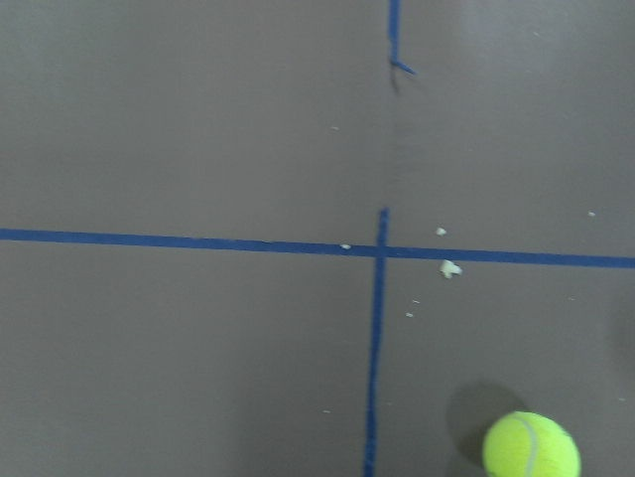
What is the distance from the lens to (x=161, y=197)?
0.415 meters

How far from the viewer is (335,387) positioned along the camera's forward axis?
40.0 cm

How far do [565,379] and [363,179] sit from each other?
0.809 feet

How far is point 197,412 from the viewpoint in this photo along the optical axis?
40.0 cm

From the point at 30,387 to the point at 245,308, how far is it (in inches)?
7.90

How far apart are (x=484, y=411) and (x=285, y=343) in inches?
7.16

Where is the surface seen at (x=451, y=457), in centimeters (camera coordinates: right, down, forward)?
(11.5, 18.5, 39.3)

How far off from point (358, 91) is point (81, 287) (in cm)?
30.4

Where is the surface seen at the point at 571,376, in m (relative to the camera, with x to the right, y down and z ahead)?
(0.221, 0.118, 0.399)

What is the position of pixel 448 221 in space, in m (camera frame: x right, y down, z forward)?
(0.117, -0.017, 0.411)

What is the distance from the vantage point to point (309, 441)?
396 millimetres

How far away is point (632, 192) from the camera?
411mm

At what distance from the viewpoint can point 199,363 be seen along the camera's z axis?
15.87 inches

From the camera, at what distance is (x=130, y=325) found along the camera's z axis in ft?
1.333

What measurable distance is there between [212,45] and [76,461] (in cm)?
38.9

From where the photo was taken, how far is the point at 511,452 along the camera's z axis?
1.143ft

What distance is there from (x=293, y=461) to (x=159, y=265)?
0.677 ft

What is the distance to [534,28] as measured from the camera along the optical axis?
1.390 ft
